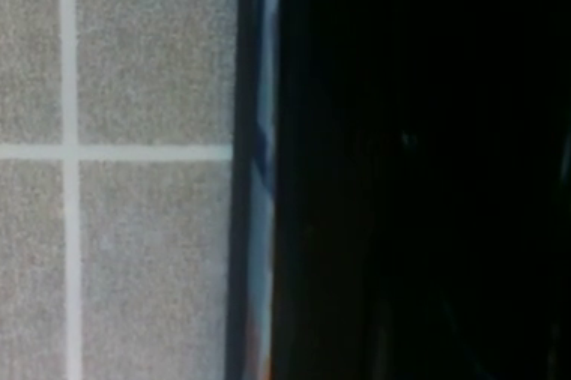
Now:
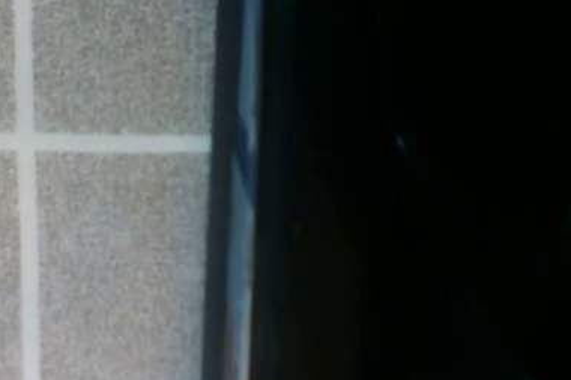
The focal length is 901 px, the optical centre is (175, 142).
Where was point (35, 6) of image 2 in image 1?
[79, 35]
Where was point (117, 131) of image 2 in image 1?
[151, 142]
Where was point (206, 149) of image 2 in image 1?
[228, 157]
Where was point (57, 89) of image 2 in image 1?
[98, 106]
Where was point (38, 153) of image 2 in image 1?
[81, 163]
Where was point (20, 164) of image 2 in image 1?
[65, 172]
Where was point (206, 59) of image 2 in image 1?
[228, 79]
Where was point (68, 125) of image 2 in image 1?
[107, 137]
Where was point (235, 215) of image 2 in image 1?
[253, 216]
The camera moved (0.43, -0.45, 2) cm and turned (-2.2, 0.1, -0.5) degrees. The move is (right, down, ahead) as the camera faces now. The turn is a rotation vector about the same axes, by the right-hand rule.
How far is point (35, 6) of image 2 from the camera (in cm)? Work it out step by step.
Match in image 1: (79, 35)
Lens distortion: small
With the camera's turn undone = (79, 35) rotated by (2.2, -0.1, 0.5) degrees = (78, -1)
Parallax in x = 78 - 35 = 43 px
Pixels from centre = 78 - 175 = -97 px
Depth = (focal length * move right - pixels from centre * move ahead) / parallax = (901 * 0.43 - (-97) * 2) / 43 = (387.43 - (-194)) / 43 = 581.43 / 43 = 13.5 cm
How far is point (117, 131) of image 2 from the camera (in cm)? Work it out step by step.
Match in image 1: (151, 142)
Lens distortion: small
With the camera's turn undone = (151, 142) rotated by (2.2, -0.1, 0.5) degrees = (150, 107)
Parallax in x = 150 - 117 = 33 px
Pixels from centre = 150 - 175 = -25 px
Depth = (focal length * move right - pixels from centre * move ahead) / parallax = (901 * 0.43 - (-25) * 2) / 33 = (387.43 - (-50)) / 33 = 437.43 / 33 = 13.3 cm
